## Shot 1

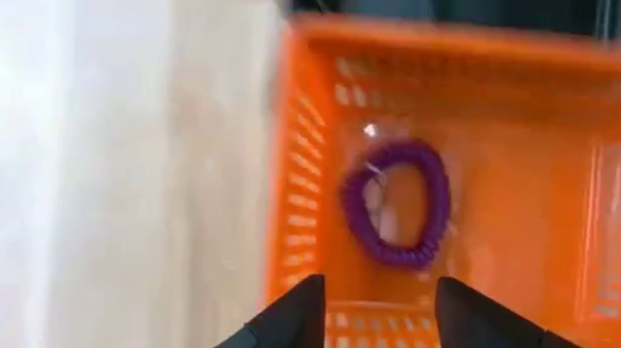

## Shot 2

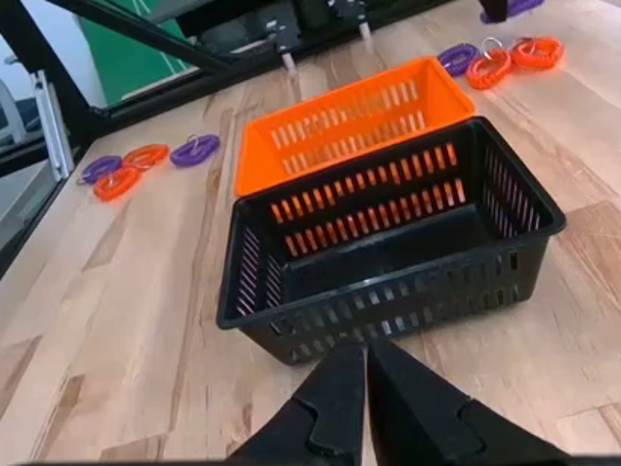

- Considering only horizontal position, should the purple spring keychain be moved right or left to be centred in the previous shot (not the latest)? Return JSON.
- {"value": "left"}
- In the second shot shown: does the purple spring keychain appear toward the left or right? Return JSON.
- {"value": "left"}
